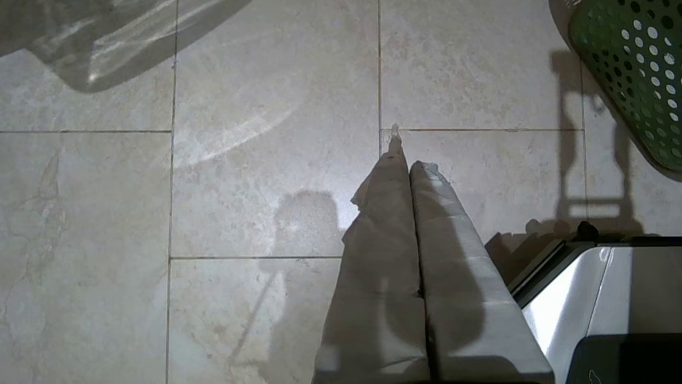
Estimate the distance between the camera and pixel (484, 53). Answer in centimeters. ~70.6 cm.
Estimate the distance between the camera and pixel (557, 64). Answer in centimeters. ~69.9 cm.
Estimate the distance between the camera and pixel (47, 366). Answer in centimeters. ~69.6 cm.
Estimate the distance between the camera and pixel (249, 345). Answer in centimeters. ~68.4 cm.
